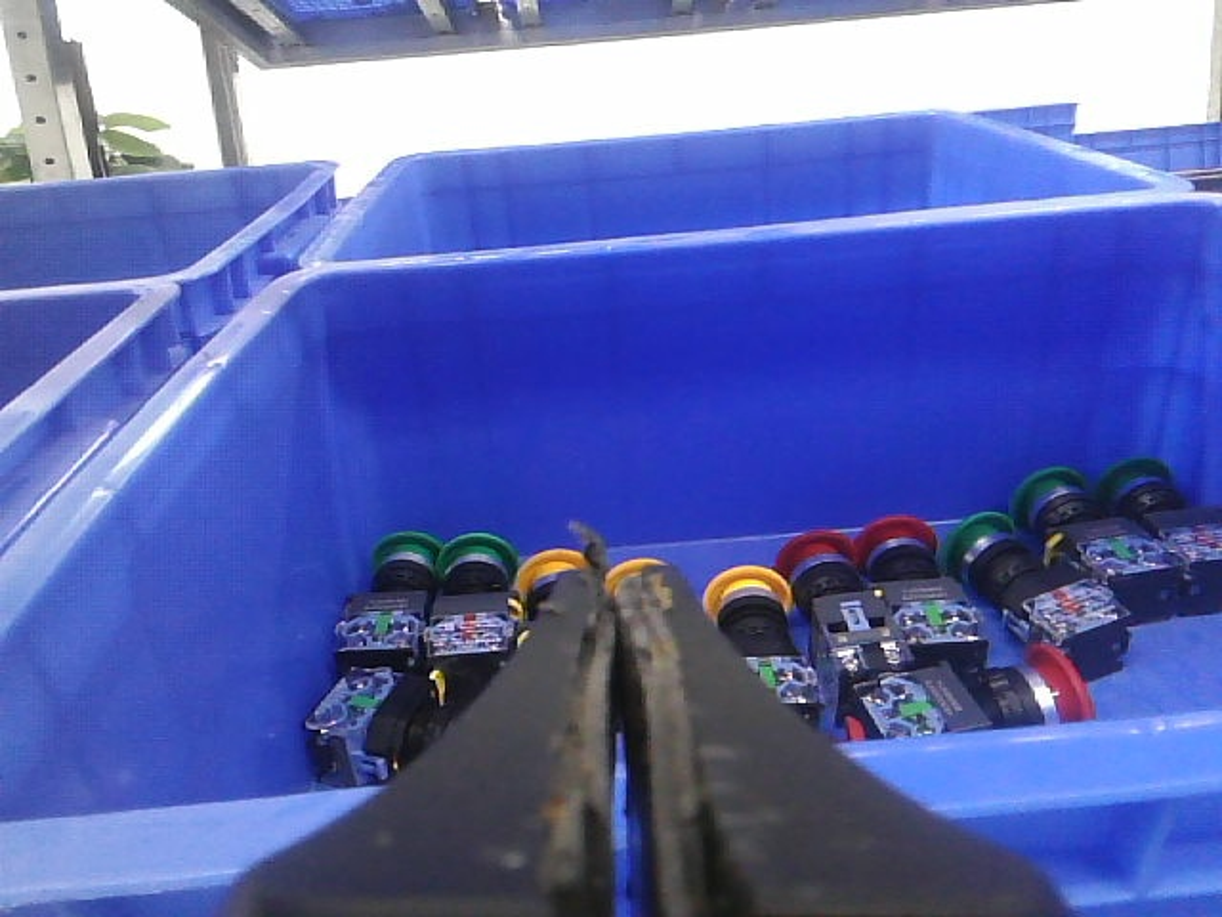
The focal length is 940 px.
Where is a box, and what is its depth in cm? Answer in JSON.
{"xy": [888, 167], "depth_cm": 72.6}
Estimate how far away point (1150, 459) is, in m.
0.452
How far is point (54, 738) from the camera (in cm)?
20.2
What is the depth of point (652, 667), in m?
0.091
